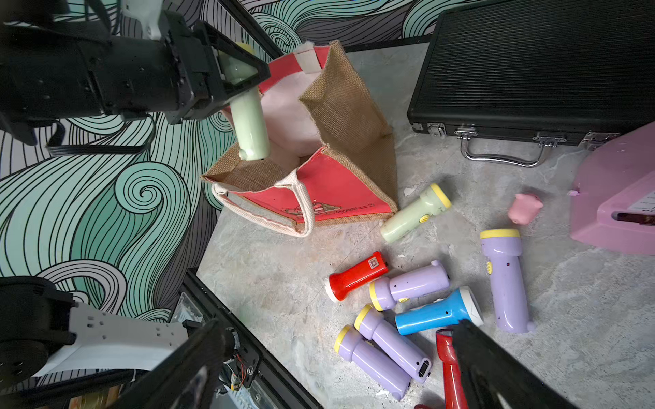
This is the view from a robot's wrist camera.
The red flashlight at pixel (362, 273), compared to the black case at pixel (533, 69), appears on the left side in the image.
Which way the bag at pixel (333, 154) moves to reach the black case at pixel (533, 69), left or right in the image: right.
If the bag at pixel (333, 154) were picked up and set down at the lilac flashlight at pixel (501, 240), it would have traveled across the image to the right.
